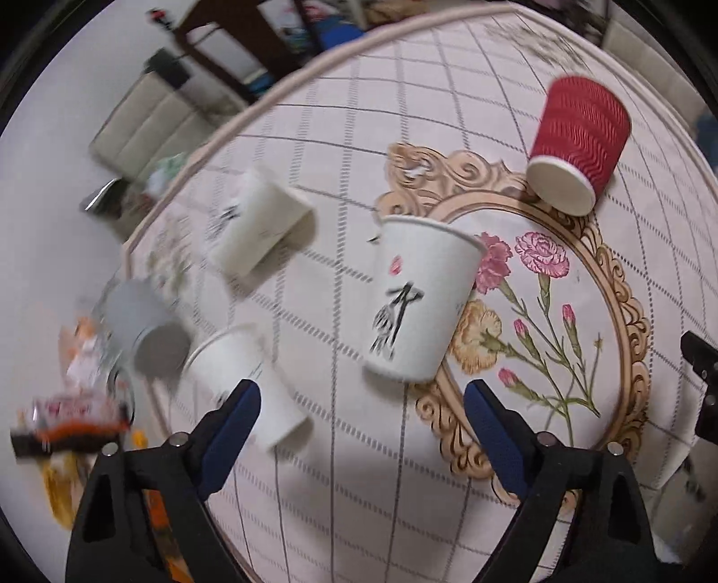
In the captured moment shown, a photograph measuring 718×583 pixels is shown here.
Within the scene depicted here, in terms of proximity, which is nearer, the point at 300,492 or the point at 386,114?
the point at 300,492

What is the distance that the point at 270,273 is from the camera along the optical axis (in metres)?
0.240

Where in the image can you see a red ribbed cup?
(579, 148)

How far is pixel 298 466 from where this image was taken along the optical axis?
0.680 feet

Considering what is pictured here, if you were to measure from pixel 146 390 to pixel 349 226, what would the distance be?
356 mm

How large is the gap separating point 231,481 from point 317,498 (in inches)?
4.22

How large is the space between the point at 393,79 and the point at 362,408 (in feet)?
1.112

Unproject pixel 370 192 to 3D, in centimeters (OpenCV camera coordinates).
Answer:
(0.8, -9.4, 22.1)

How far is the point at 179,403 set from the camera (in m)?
0.261

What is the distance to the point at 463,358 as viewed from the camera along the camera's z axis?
0.597 feet

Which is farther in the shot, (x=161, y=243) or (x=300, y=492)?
(x=161, y=243)

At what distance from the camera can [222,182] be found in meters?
0.286

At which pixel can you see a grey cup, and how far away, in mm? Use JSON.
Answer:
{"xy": [144, 332], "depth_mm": 229}

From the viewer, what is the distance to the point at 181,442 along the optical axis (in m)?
0.060

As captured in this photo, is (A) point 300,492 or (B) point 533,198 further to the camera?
(A) point 300,492

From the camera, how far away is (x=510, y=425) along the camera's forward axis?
2.89 inches

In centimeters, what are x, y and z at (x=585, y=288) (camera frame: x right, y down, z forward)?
(17.1, -1.1, 15.8)

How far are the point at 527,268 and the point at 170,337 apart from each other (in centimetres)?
35.1

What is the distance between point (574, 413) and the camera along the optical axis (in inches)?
5.83
